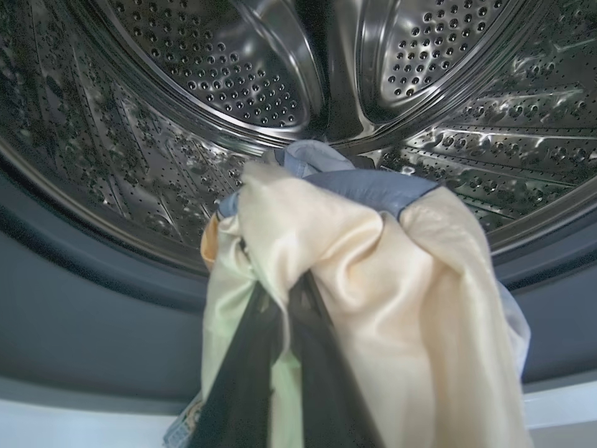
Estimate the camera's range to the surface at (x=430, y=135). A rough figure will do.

372 mm

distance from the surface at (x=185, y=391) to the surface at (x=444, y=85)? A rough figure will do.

398 mm

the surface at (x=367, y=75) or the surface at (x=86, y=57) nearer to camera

the surface at (x=86, y=57)

